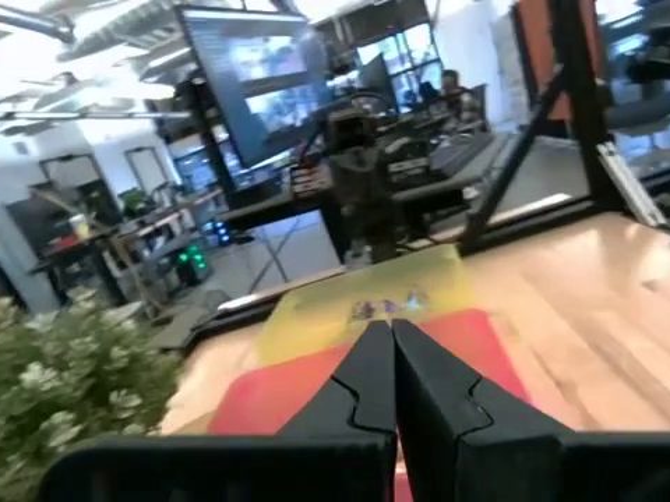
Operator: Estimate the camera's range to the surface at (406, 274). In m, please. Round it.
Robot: 0.63
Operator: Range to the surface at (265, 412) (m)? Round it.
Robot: 0.46
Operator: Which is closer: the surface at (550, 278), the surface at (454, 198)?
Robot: surface at (550, 278)
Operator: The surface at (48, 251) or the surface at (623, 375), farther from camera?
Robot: surface at (48, 251)
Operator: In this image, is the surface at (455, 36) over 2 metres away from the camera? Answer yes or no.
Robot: Yes.
